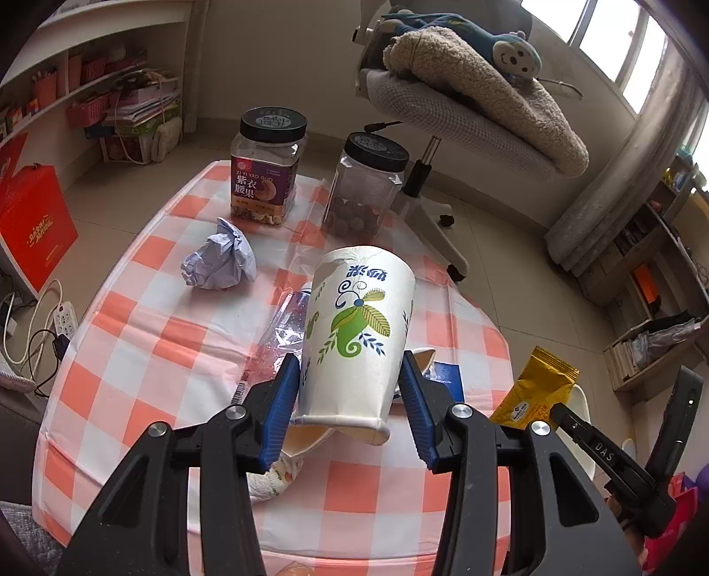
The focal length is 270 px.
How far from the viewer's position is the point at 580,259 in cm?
107.9

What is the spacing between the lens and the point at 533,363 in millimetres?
220

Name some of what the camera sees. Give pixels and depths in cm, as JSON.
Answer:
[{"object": "paper cup", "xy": [359, 336], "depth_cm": 10.0}]

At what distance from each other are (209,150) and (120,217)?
512 millimetres

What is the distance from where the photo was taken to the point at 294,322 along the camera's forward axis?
0.275 meters

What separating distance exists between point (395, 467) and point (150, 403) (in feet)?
0.891

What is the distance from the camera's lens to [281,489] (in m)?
0.191

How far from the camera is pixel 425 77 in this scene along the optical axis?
0.350 m

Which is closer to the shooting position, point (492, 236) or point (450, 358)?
point (450, 358)

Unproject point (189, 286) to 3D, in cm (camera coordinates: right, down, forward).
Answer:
(-20.5, -0.9, 30.9)

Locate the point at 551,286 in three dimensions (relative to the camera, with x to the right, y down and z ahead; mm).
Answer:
(999, -37, 1073)

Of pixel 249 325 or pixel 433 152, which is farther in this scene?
pixel 433 152

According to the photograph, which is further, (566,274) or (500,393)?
(566,274)

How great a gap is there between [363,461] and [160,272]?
13.58 inches

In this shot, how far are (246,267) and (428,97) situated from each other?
0.385m

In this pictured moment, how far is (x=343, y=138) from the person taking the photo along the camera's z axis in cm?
110.0

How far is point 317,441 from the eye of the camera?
0.631ft

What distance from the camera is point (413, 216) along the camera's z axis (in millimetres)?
794
